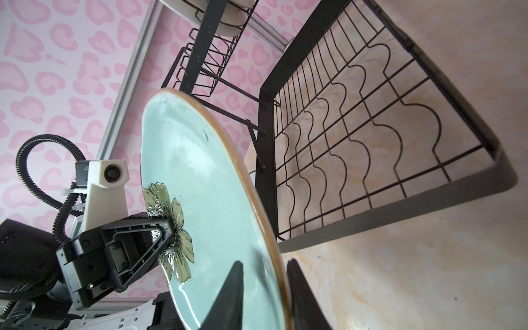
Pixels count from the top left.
Question: Which way, and how far, should the hand shift sideways to be centered on the plate at x=198, y=189, in inches? No need to be exact. Tell me briefly.
Answer: 2 inches to the left, roughly.

Question: How far is the plate at x=198, y=189 beyond where the jaws currently end, along the gripper axis, in inches? No need to be exact. Tell me briefly.
Answer: About 2 inches along the axis.

